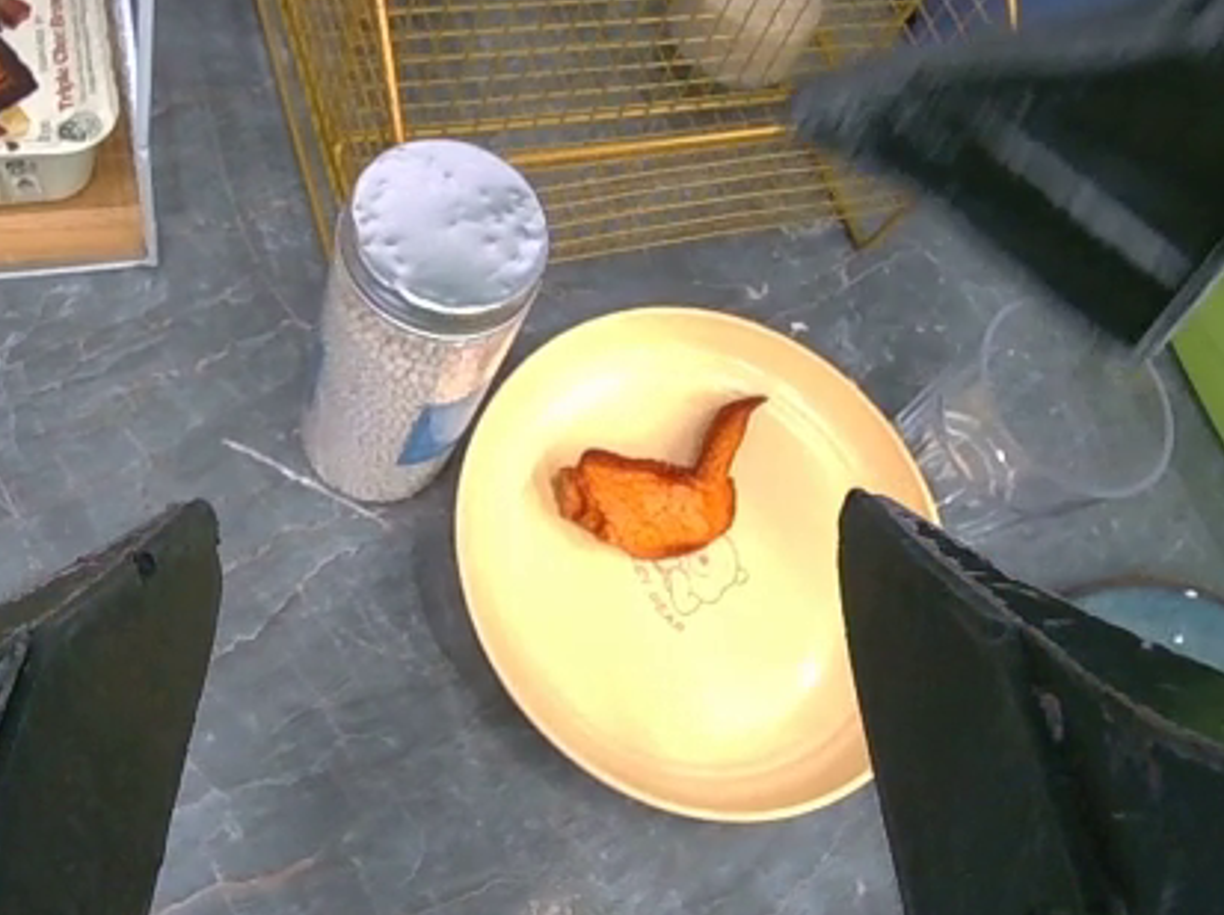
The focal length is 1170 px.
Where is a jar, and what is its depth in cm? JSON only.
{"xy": [443, 244], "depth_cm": 31.4}
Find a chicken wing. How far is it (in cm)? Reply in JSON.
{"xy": [653, 510], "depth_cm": 43.6}
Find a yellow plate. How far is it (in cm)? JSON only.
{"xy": [692, 682], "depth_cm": 43.4}
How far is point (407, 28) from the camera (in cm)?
53.6
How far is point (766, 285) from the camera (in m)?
0.530
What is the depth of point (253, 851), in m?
0.374
